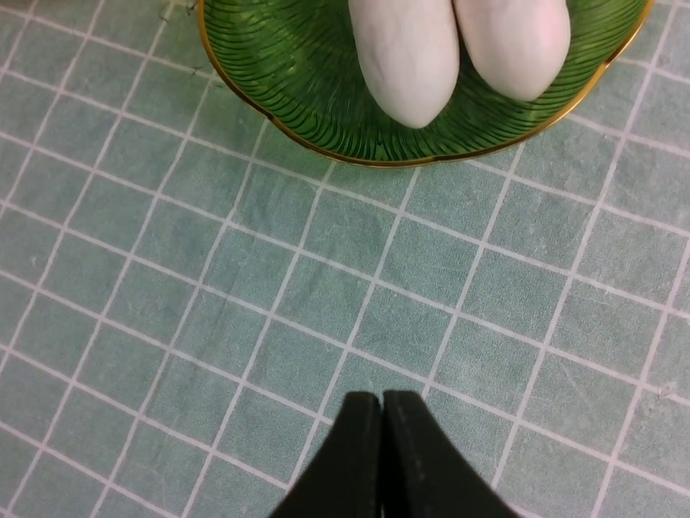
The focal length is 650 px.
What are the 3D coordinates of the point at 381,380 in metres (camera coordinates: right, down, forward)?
(0.019, 0.065, 0.346)

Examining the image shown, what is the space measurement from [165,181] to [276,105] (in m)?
0.086

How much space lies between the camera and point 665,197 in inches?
13.19

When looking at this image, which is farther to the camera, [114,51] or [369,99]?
[114,51]

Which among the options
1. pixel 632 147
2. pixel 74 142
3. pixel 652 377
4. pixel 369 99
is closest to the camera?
pixel 652 377

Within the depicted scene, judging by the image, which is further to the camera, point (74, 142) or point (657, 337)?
point (74, 142)

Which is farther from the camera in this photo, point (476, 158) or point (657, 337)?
point (476, 158)

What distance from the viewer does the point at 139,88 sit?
0.416 meters

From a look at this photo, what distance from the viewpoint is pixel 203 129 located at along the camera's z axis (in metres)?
0.400

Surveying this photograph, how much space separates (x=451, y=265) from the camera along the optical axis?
35.1 centimetres

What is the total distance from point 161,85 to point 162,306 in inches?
5.51

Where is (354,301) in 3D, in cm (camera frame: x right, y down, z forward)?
(0.5, 2.3, 35.8)

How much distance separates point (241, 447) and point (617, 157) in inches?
10.00

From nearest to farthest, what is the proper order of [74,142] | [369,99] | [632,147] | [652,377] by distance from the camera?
[652,377]
[632,147]
[369,99]
[74,142]

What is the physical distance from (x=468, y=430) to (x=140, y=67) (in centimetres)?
29.7

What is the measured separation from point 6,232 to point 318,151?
21.3 cm

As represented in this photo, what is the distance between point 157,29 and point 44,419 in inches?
9.80

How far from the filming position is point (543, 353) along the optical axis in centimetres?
33.2

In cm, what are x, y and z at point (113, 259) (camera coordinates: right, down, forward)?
(-13.9, 0.0, 39.5)

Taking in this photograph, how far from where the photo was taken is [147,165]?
1.323ft

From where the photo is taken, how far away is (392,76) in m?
0.335

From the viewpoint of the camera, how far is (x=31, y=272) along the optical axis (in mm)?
405

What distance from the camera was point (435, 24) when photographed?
1.095 feet
